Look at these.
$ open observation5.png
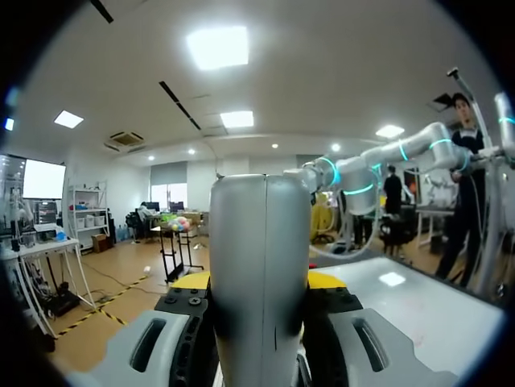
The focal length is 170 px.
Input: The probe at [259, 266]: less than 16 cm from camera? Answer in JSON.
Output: {"value": true}
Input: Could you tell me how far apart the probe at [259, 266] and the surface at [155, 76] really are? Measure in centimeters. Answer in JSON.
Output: {"value_cm": 243.6}
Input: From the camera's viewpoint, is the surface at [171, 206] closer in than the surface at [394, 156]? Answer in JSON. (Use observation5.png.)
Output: {"value": false}
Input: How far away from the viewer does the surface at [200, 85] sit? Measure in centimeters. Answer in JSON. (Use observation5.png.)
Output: {"value_cm": 185.3}
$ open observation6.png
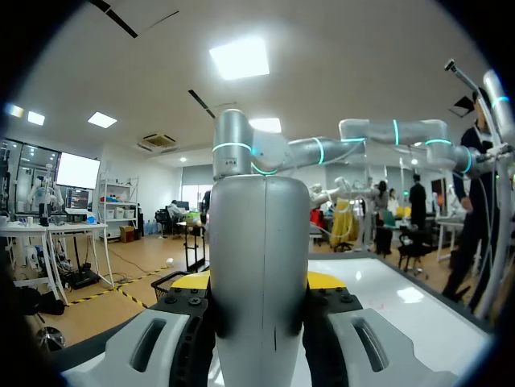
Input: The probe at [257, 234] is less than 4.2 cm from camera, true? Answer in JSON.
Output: {"value": false}
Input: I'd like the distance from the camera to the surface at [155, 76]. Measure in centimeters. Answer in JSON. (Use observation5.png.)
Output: {"value_cm": 138.1}
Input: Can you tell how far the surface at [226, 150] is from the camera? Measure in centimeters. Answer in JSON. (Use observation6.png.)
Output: {"value_cm": 38.4}
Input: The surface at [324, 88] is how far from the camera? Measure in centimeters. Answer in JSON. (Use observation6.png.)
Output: {"value_cm": 195.7}
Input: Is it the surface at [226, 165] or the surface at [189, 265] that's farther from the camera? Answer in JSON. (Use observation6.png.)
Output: {"value": "surface at [189, 265]"}
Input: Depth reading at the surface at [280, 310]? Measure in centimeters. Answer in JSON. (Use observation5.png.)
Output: {"value_cm": 6.8}
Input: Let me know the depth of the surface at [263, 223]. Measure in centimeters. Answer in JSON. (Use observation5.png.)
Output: {"value_cm": 6.9}
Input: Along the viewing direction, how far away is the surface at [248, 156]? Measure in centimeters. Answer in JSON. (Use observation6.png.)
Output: {"value_cm": 42.4}
